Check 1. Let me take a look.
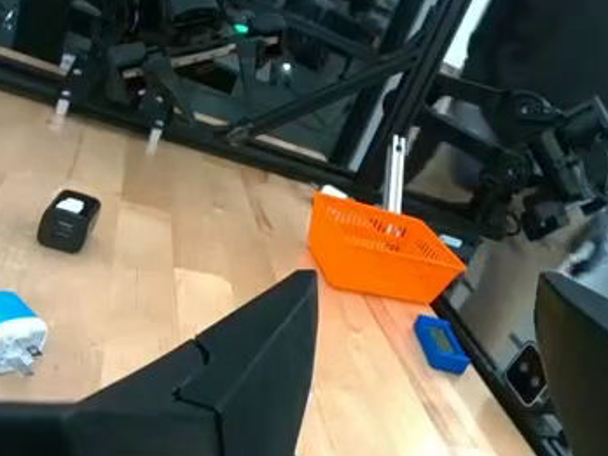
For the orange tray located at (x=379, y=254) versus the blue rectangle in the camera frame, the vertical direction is up.
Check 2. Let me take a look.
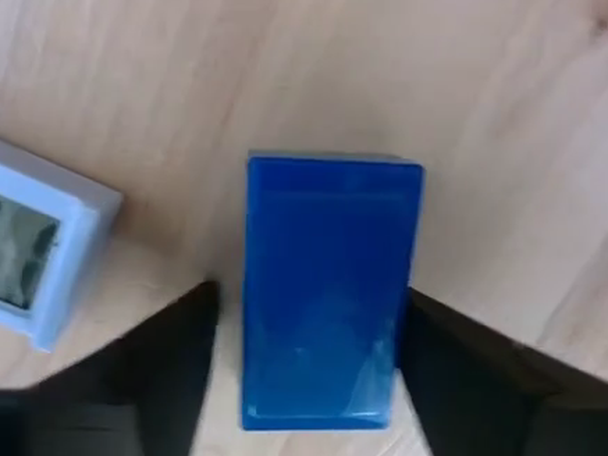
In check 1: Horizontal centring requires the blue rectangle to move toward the left.
